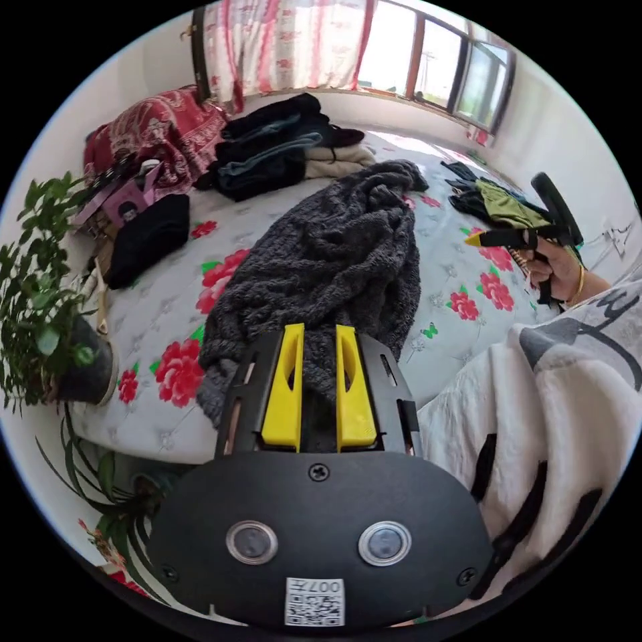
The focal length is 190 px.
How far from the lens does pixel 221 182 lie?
0.396 meters

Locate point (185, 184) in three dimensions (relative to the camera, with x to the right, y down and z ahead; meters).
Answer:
(-0.549, -0.566, 0.485)

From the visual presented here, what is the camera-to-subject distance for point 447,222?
431 mm

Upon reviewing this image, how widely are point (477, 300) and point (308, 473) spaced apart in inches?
17.72

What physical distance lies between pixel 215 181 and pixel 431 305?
0.720m

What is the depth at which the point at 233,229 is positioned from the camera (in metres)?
0.383

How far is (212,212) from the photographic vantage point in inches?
16.43

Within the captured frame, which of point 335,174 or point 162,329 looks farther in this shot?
point 335,174

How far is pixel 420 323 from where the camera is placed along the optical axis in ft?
0.976

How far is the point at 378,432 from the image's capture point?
0.064 m

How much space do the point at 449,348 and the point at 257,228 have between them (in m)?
0.464

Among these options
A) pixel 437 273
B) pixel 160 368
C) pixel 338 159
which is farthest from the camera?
pixel 338 159

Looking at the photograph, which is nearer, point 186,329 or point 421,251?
point 186,329

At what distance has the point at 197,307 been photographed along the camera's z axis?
11.72 inches

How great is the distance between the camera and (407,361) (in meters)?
0.270

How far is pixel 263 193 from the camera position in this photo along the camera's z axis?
454mm

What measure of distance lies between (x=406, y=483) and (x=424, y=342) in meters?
0.279

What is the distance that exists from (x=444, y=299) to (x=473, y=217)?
1.519ft

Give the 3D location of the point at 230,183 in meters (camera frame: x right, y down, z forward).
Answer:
(-0.245, -0.377, 0.369)

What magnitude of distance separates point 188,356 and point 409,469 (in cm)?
33.1

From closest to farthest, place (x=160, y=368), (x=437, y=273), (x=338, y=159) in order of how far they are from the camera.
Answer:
(x=160, y=368)
(x=437, y=273)
(x=338, y=159)

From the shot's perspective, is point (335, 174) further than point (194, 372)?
Yes

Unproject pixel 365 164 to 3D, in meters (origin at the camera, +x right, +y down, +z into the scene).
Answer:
(0.132, -0.516, 0.455)
